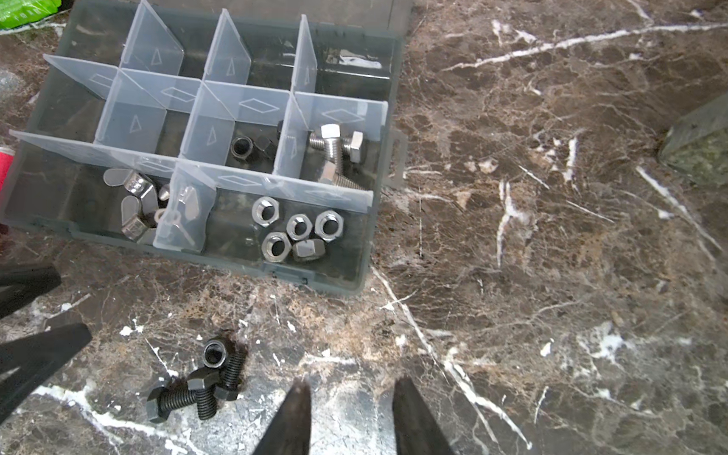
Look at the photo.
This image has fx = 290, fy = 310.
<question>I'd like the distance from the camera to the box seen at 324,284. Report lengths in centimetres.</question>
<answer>~19.4 centimetres</answer>
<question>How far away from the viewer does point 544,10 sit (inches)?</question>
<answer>~11.4 inches</answer>
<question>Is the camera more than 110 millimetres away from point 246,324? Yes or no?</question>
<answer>Yes</answer>
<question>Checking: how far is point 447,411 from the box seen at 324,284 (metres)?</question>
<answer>~0.136 metres</answer>
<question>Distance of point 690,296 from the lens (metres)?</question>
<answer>~0.233 metres</answer>
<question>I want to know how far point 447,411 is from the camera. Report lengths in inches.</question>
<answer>~8.8 inches</answer>
